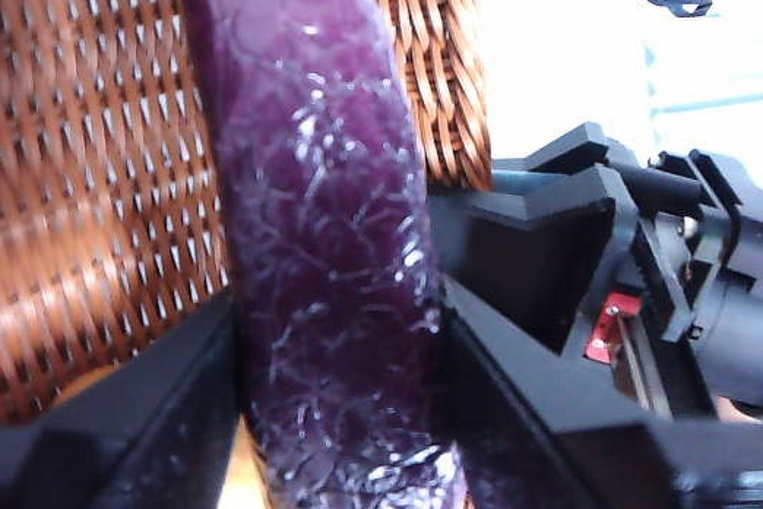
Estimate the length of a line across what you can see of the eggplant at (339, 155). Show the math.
Actual size ≈ 2.8 cm
Opposite edges: (221, 176), (416, 143)
Apparent size = √((416 − 221)² + (176 − 143)²) = 198 px
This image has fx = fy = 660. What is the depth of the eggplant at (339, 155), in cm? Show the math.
Distance = focal length × actual size / apparent size = 660 × 2.8 / 198 = 9.3 cm
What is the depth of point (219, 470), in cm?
8.9
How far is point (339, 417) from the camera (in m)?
0.092
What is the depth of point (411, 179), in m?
0.093
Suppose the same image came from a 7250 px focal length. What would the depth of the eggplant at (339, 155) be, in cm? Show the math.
Distance = focal length × actual size / apparent size = 7250 × 2.8 / 198 = 102.5 cm
